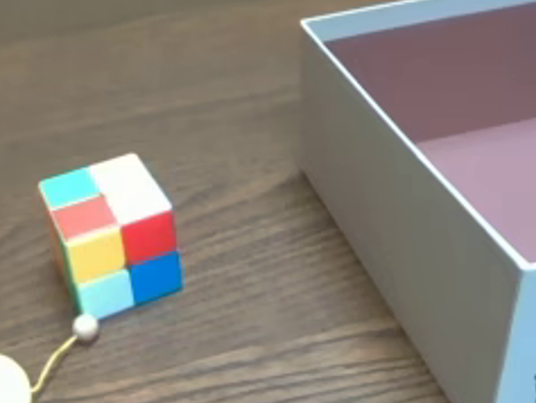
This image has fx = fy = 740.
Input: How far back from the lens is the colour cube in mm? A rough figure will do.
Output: 324 millimetres
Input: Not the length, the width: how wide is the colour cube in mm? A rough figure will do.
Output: 51 millimetres
